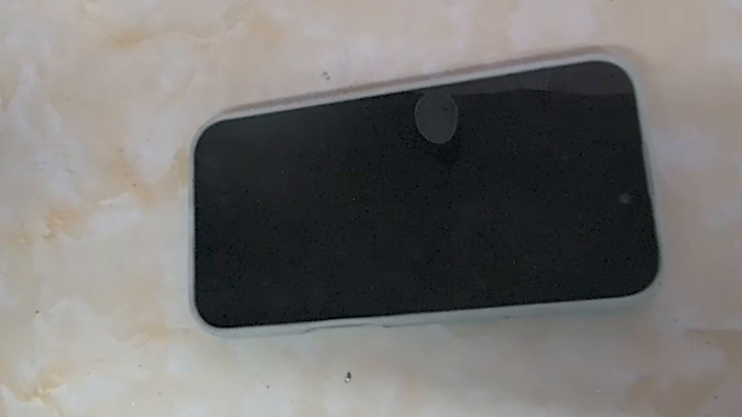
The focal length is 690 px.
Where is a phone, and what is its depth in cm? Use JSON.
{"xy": [416, 201], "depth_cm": 22.4}
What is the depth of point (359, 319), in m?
0.221
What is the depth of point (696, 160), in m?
0.211
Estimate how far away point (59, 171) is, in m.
0.272
